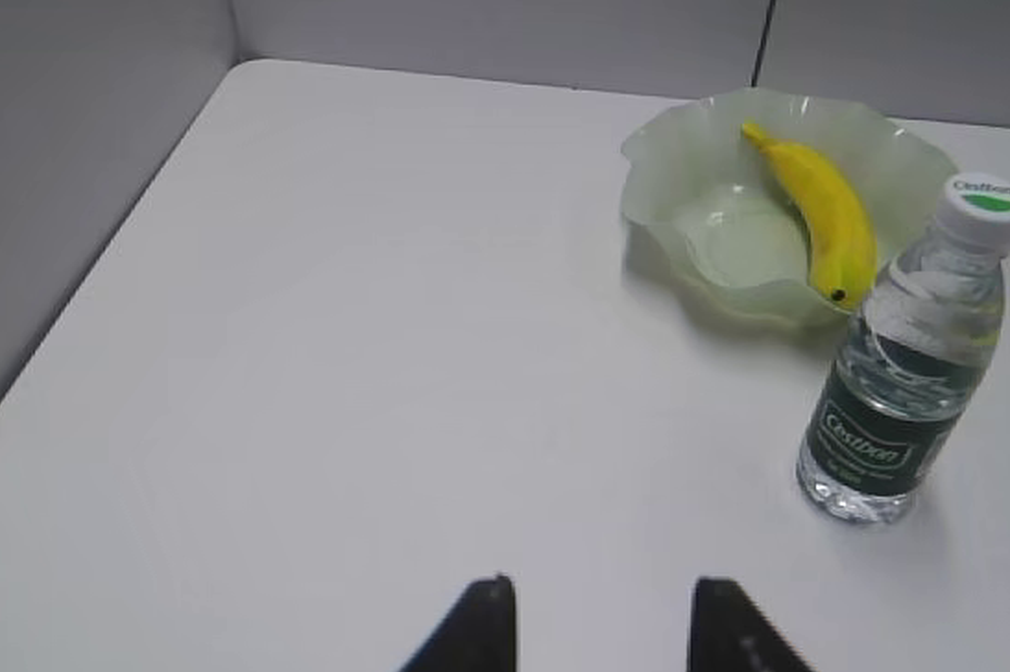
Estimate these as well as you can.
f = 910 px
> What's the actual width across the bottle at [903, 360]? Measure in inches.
2.3 inches
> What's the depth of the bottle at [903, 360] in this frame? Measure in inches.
14.3 inches
